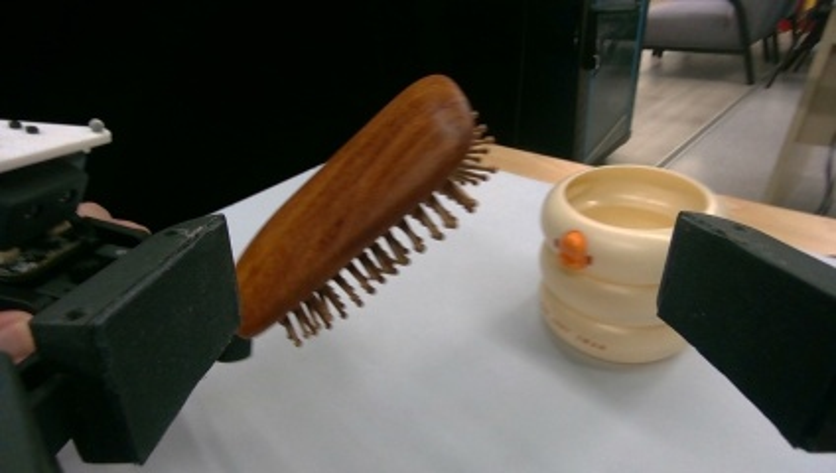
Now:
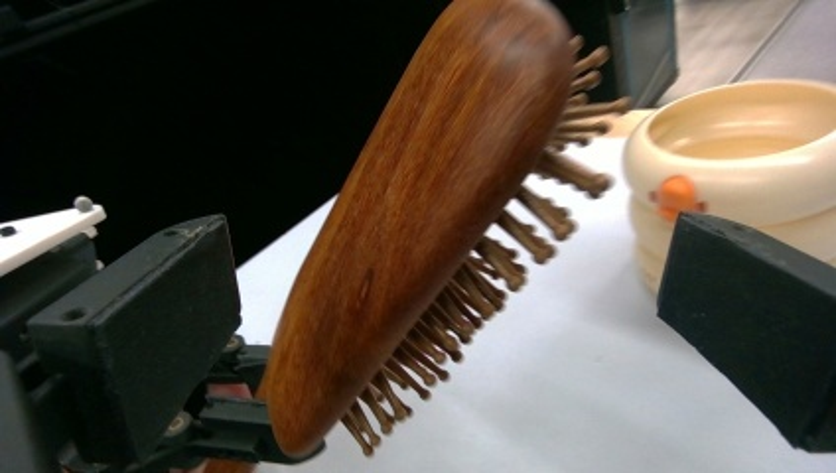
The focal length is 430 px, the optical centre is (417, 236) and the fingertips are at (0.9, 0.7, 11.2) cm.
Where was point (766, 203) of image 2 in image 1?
[635, 267]
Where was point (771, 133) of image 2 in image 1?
[660, 211]
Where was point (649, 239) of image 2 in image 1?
[551, 279]
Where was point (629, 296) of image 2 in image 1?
[528, 323]
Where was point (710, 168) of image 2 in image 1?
[602, 230]
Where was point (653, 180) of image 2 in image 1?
[559, 230]
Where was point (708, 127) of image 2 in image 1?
[616, 195]
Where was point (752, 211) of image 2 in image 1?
[623, 271]
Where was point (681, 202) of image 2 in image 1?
[575, 252]
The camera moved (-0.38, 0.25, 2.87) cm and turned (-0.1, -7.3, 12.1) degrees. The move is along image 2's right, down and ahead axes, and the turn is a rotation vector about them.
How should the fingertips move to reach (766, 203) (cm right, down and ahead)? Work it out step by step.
In image 1: (635, 267)
Lens distortion: small
Corrected for the turn = (635, 267) rotated by (0.1, 7.3, -12.1) degrees = (710, 213)
Disparity in x = 710 - 766 = -56 px
Pixels from centre = 710 - 417 = 293 px
Depth = (focal length × move right - pixels from centre × move ahead) / disparity = (430 × (-0.38) - 293 × 2.87) / (-56) = (-163.4 - 840.91) / (-56) = -1004.31 / (-56) = 17.9 cm
Right of the camera ≈ 14.7 cm
Down from the camera ≈ -1.4 cm
From the fingertips = (right, down, depth) - fingertips = (14.7, -1.4, 17.9) - (0.9, 0.7, 11.2) = (13.8, -2.1, 6.7) cm
Between the fingers? no
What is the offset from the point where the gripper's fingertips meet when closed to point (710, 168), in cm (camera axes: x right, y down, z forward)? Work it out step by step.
In image 1: (602, 230)
Lens distortion: small
Corrected for the turn = (602, 230) rotated by (0.1, 7.3, -12.1) degrees = (665, 182)
Disparity in x = 665 - 710 = -45 px
Pixels from centre = 665 - 417 = 248 px
Depth = (focal length × move right - pixels from centre × move ahead) / disparity = (430 × (-0.38) - 248 × 2.87) / (-45) = (-163.4 - 711.76) / (-45) = -875.16 / (-45) = 19.4 cm
Right of the camera ≈ 13.4 cm
Down from the camera ≈ -3.1 cm
From the fingertips = (right, down, depth) - fingertips = (13.4, -3.1, 19.4) - (0.9, 0.7, 11.2) = (12.5, -3.8, 8.2) cm
Between the fingers? no
